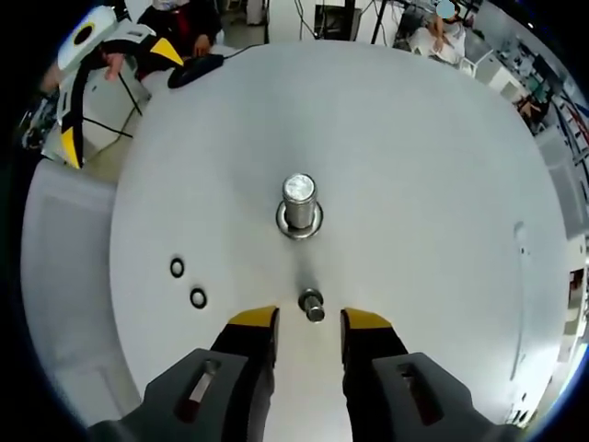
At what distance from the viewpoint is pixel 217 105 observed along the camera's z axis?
0.210 meters

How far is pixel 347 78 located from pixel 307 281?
277 mm

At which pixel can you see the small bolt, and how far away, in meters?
(312,303), 0.129 meters

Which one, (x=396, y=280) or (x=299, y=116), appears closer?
(x=396, y=280)

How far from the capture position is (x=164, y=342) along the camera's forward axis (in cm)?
13.5

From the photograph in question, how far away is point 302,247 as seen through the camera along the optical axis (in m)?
0.161

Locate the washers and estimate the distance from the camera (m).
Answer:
(177, 268), 0.156 m

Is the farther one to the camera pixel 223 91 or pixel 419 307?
pixel 223 91

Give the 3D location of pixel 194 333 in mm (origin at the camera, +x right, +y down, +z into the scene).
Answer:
(-98, 99, 140)

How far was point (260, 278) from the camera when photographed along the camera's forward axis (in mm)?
154

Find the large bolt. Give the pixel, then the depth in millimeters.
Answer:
(299, 197), 100 millimeters

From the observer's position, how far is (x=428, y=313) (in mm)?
142

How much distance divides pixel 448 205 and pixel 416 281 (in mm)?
94

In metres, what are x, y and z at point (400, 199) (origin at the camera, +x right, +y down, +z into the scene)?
(0.096, -0.025, 0.172)

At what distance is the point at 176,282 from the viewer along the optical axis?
5.99 inches

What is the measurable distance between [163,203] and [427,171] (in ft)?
0.964

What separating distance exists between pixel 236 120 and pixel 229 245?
14.8 centimetres

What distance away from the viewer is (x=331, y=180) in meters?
0.177

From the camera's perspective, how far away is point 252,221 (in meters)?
0.167

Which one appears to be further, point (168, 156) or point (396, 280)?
point (168, 156)
